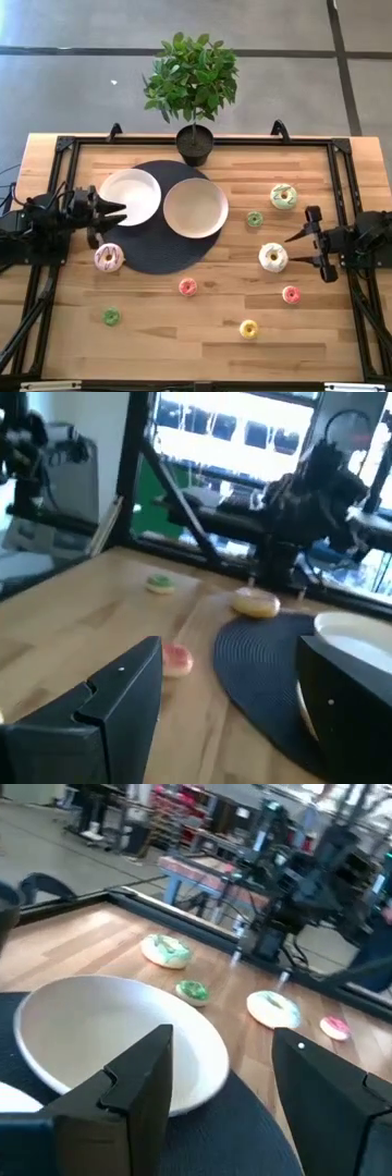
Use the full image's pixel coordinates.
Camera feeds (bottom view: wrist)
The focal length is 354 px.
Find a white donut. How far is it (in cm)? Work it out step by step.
Position in the image: (272, 1006)
Opposite edges: (247, 1009), (298, 1009)
Span in the image = 298 - 247 = 51 px
True span ≈ 8.1 cm
Depth = focal length * true span / span in the image = 354 * 8.1 / 51 = 56.2 cm
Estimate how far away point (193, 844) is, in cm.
430.5
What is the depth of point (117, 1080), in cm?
6.9
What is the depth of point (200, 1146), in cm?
28.6
